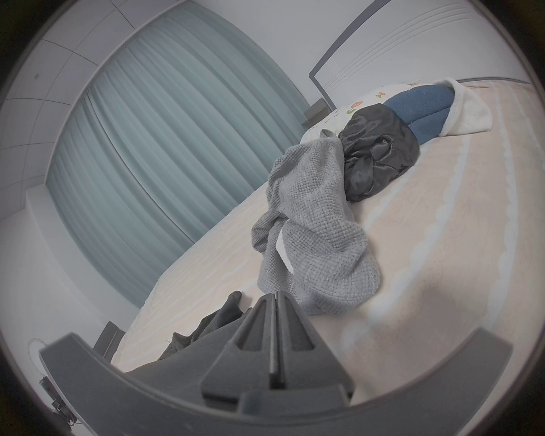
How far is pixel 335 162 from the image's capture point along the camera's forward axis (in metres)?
0.16

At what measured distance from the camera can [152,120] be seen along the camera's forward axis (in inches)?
37.32

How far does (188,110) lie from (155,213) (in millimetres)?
1004

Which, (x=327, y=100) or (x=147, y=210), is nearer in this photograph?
(x=327, y=100)

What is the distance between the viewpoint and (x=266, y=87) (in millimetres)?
1088

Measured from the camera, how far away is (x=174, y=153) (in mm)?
1094

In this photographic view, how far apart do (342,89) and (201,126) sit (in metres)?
1.16

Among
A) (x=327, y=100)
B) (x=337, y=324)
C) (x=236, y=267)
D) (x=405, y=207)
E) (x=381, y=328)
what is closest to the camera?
(x=381, y=328)

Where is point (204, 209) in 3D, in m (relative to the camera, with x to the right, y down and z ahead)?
(-0.625, -0.074, 1.284)

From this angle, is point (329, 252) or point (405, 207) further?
point (405, 207)

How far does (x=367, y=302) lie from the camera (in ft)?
0.32

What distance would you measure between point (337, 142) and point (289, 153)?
82 millimetres

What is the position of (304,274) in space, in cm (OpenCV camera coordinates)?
(2.5, 4.4, 11.0)

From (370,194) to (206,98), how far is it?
58.18 inches

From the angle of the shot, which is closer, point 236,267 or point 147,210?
point 236,267

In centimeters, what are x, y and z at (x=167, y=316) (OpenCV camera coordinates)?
(-30.8, 29.0, 32.5)

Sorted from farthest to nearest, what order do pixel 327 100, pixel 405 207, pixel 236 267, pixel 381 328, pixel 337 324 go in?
pixel 327 100
pixel 236 267
pixel 405 207
pixel 337 324
pixel 381 328

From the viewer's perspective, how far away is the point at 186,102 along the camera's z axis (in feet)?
3.18

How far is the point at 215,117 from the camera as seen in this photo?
1.07 m

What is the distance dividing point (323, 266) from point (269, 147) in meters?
1.32

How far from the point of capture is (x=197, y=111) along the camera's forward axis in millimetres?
1018

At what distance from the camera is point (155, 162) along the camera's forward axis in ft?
3.53

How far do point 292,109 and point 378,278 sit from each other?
5.144ft
